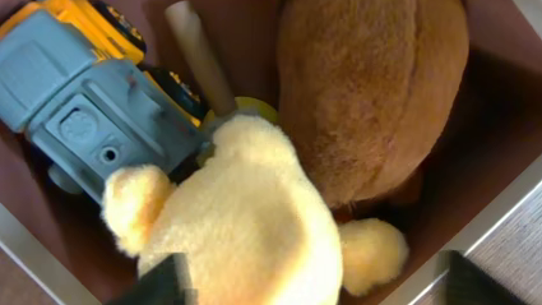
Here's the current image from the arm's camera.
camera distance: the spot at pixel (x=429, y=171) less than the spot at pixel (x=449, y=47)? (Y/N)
N
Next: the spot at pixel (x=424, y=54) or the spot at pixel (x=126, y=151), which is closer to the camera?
the spot at pixel (x=424, y=54)
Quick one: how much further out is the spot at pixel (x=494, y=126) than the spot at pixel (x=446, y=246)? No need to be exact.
approximately 2 inches
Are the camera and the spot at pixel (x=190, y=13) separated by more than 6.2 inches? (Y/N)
Y
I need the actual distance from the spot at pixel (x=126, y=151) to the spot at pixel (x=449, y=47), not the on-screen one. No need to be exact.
approximately 5 inches
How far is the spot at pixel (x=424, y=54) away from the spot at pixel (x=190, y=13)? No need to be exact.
approximately 5 inches
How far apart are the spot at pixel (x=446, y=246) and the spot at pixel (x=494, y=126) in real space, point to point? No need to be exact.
approximately 4 inches
